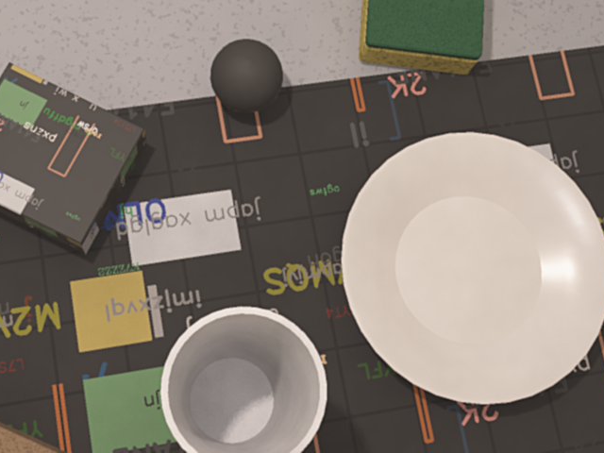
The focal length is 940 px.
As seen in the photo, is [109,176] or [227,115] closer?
[109,176]

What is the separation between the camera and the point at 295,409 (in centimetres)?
46.7

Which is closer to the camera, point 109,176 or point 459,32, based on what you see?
point 109,176

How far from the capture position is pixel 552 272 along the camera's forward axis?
1.831 ft

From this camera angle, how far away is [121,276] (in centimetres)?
53.1

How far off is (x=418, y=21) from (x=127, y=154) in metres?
0.190

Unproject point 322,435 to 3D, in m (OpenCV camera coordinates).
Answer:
(0.011, 0.117, 0.526)

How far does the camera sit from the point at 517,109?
23.11 inches

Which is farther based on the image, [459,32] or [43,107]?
[459,32]

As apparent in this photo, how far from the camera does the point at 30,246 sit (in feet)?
1.734

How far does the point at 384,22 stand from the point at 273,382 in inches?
8.70

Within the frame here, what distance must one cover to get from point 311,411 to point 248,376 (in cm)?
9.7

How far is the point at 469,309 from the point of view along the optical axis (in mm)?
549

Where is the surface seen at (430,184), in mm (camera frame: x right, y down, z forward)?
(76, -25, 558)

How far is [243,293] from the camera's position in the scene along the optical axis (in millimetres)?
538

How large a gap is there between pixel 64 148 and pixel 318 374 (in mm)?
198

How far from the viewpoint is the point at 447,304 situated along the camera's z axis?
1.799 feet
